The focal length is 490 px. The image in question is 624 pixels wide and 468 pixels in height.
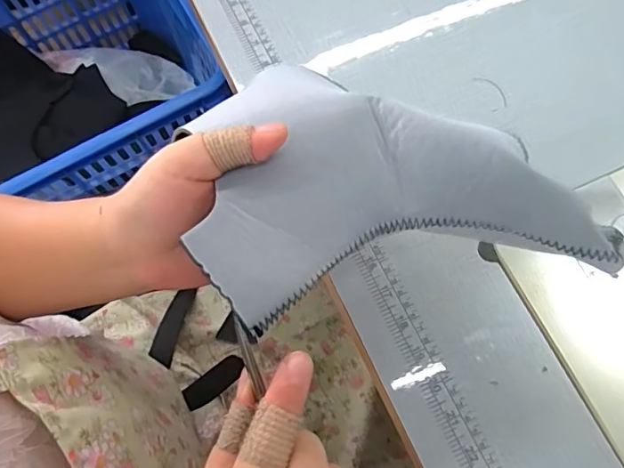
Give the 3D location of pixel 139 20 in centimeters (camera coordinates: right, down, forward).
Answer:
(-33.3, -41.1, 94.6)

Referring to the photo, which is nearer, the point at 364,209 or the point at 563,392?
the point at 364,209

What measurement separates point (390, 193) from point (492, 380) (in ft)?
0.615

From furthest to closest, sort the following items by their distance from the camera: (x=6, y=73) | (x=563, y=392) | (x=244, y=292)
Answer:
(x=6, y=73) > (x=563, y=392) > (x=244, y=292)

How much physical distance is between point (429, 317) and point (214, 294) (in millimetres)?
280

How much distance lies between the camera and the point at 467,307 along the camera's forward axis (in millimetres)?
381

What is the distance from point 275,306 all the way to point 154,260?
7.9 cm

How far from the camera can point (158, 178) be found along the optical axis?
236 millimetres

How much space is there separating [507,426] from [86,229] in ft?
1.009

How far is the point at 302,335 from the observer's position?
0.580 m

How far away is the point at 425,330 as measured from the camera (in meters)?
0.376

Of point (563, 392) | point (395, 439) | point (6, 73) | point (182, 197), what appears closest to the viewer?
point (182, 197)

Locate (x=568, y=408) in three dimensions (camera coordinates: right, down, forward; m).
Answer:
(0.181, 0.123, 0.353)

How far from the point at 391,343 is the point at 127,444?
0.195 meters

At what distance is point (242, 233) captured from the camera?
0.767 ft

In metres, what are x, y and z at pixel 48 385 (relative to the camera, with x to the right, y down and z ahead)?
(-0.137, 0.079, 0.254)

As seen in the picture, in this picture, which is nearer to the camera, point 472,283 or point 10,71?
point 472,283

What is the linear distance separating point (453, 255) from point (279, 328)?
254 mm

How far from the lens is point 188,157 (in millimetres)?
236

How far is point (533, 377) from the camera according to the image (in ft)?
1.189

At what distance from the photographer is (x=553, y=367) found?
365mm

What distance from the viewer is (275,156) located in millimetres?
253

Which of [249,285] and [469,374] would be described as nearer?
[249,285]
